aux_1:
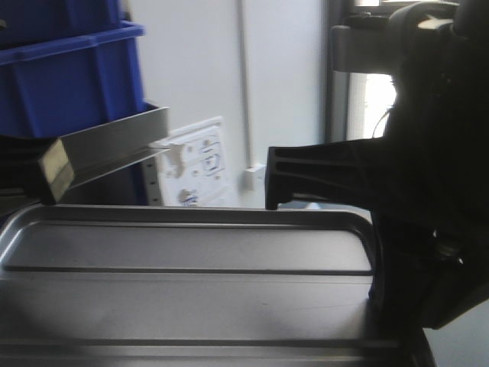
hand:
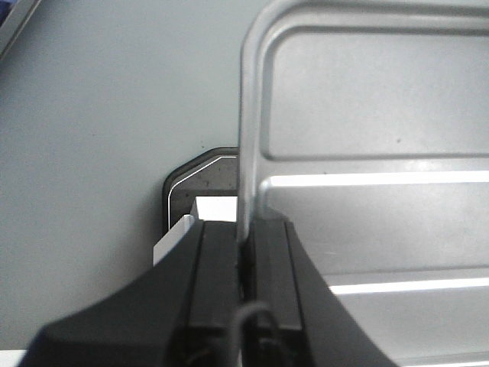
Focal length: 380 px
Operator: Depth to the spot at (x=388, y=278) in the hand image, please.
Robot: 14.8cm
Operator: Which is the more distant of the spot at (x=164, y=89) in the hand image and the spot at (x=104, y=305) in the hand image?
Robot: the spot at (x=164, y=89) in the hand image
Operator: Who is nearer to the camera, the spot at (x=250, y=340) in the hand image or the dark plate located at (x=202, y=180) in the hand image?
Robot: the spot at (x=250, y=340) in the hand image
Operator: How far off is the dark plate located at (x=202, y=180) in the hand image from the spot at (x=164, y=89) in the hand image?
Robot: 24.3cm
